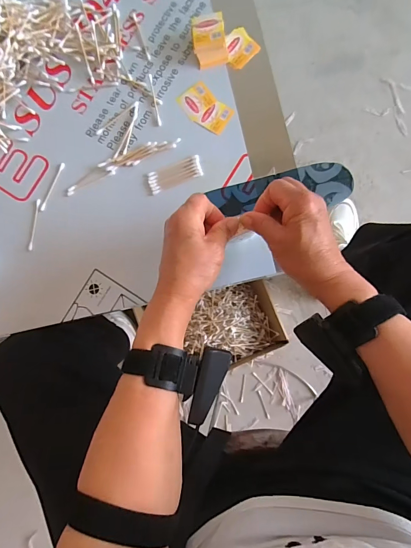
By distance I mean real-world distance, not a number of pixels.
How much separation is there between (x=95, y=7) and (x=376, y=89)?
0.74 m

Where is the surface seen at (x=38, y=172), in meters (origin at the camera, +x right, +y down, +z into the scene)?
(-0.231, -0.140, 0.464)

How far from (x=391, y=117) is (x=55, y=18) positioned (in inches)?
31.68

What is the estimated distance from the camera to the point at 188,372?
1.011 feet

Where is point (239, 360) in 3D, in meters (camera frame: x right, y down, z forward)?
(0.084, 0.211, 0.822)

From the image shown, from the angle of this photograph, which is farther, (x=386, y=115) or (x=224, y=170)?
(x=386, y=115)

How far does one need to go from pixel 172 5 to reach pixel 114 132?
197 millimetres

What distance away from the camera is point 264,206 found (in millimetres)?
346

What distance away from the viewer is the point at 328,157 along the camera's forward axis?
0.89 metres

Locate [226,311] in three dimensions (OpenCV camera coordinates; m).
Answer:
(0.051, 0.091, 0.820)

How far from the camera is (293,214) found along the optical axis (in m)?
0.31

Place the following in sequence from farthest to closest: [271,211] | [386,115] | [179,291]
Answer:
[386,115] > [271,211] > [179,291]

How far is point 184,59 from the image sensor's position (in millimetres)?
459

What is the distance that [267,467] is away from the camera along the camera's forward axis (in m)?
0.37

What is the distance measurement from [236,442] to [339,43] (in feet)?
3.34

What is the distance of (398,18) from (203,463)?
1.12 metres

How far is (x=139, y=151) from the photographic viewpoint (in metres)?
0.45

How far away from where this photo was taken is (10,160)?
46.6 cm

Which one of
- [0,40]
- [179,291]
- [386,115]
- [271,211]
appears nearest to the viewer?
[179,291]

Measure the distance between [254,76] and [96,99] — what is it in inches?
8.60

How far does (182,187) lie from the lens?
44.0 centimetres

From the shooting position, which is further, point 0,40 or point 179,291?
point 0,40
